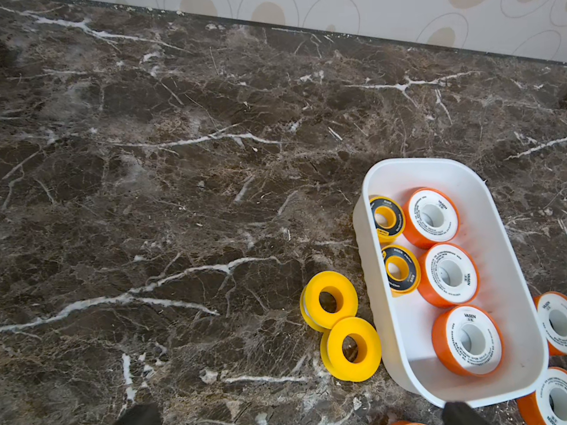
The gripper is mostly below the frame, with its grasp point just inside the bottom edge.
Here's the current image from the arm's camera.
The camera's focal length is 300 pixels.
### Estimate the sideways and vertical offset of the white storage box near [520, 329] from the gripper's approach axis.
Right 23.7cm / down 12.7cm

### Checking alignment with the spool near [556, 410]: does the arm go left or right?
Right

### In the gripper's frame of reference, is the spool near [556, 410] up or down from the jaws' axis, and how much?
Down 21.6cm

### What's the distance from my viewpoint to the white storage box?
31.7cm

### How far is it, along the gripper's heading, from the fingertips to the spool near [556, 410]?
16.0cm

